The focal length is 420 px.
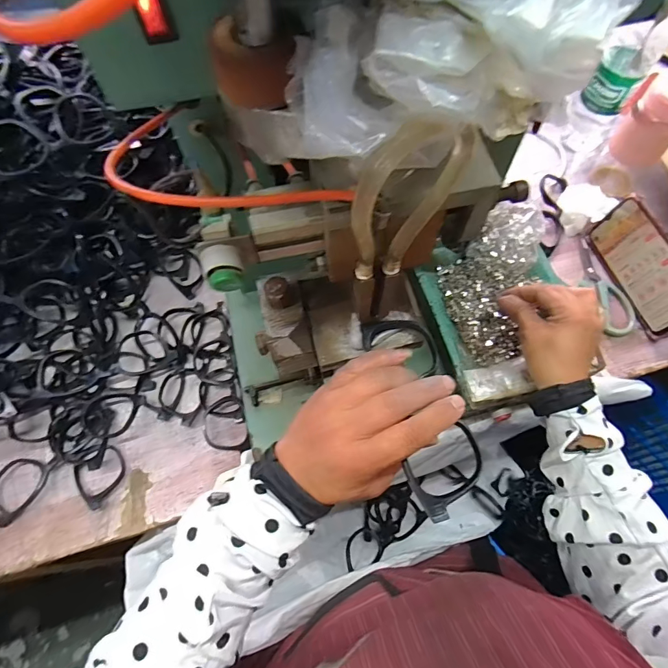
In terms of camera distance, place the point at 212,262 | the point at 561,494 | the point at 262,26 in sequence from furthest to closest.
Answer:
the point at 561,494, the point at 212,262, the point at 262,26

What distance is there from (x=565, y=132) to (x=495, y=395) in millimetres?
489

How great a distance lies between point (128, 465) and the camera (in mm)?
448

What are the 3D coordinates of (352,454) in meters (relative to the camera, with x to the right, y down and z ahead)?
(0.011, 0.071, 0.249)

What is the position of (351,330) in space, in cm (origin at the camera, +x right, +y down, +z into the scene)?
(1.3, -0.2, 30.6)

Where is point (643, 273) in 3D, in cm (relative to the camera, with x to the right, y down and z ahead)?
(37.7, -7.3, 49.9)

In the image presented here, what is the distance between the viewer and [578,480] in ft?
1.153

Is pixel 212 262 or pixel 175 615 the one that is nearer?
pixel 212 262

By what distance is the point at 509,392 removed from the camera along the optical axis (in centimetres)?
40.2

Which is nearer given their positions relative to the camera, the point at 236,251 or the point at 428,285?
the point at 236,251

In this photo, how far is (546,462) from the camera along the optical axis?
384 mm

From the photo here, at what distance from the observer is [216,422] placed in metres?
0.467

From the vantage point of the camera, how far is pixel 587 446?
13.50 inches

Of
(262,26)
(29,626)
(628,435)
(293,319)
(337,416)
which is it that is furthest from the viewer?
(29,626)

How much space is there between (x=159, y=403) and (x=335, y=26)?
0.415 meters

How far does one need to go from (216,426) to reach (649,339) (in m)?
0.524

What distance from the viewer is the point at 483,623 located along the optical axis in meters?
0.250

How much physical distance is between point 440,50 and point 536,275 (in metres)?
0.392

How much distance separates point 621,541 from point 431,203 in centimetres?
31.2

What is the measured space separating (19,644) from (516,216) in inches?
53.86

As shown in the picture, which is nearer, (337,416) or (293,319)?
(337,416)

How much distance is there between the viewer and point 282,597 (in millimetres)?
455

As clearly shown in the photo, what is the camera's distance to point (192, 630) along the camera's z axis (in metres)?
0.260
